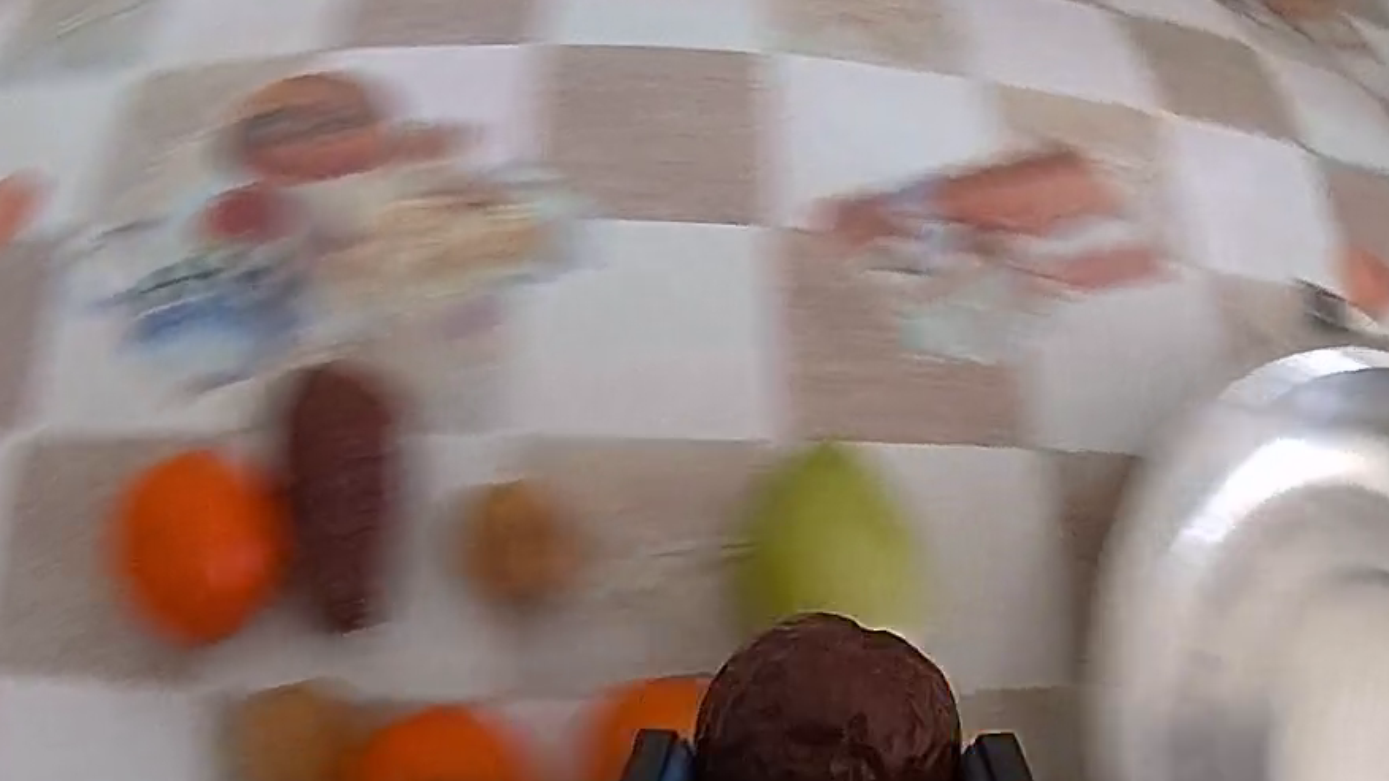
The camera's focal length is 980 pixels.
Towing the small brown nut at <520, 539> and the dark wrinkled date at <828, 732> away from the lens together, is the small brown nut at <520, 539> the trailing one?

no

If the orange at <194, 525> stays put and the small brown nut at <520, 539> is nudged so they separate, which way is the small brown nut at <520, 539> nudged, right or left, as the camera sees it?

right

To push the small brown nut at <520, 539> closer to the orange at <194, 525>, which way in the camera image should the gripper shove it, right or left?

left

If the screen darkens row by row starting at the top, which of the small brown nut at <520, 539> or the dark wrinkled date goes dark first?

the small brown nut

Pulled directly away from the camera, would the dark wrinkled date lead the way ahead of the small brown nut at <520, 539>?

no

